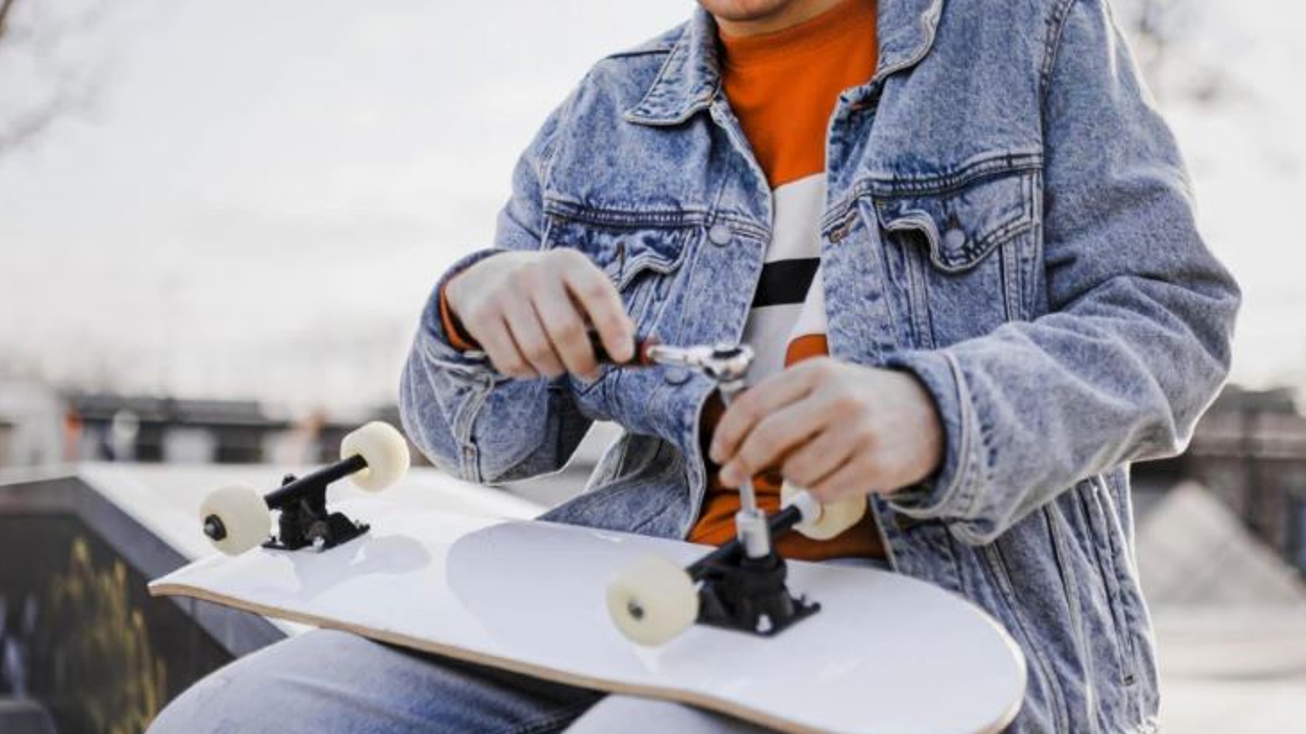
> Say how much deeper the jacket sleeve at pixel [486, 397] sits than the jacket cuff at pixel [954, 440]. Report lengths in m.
around 0.28 m
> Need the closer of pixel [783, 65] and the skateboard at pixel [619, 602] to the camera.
the skateboard at pixel [619, 602]
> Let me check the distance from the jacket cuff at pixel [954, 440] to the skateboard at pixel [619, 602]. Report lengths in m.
around 0.23 m
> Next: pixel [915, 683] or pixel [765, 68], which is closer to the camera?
pixel [915, 683]
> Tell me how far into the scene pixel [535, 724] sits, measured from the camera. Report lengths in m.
around 1.35 m
